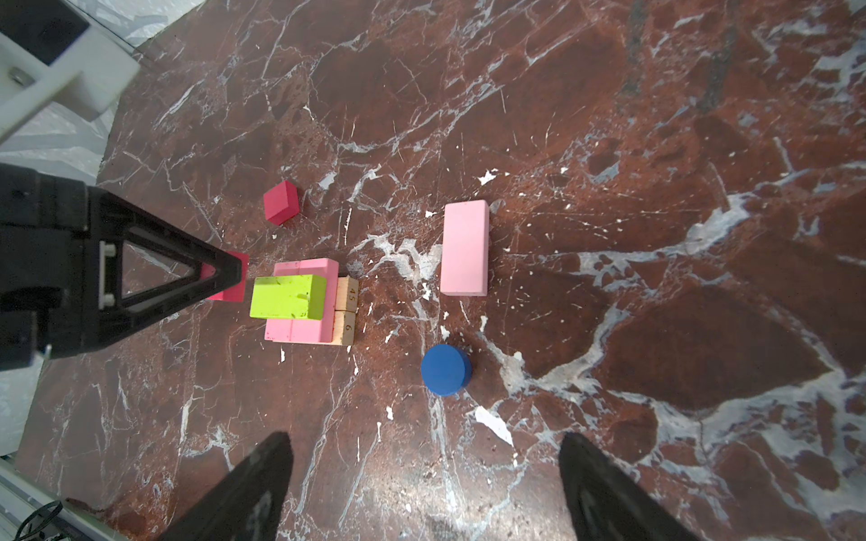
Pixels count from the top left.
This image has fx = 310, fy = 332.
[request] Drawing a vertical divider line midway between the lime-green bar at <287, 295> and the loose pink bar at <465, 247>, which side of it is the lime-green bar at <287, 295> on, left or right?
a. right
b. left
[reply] b
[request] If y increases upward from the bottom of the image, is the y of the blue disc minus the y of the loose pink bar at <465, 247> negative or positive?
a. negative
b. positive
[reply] a
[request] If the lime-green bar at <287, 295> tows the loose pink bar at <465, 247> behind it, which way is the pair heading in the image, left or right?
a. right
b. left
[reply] b
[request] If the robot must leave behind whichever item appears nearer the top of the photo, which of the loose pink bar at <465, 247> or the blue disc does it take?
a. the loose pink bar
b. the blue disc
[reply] b
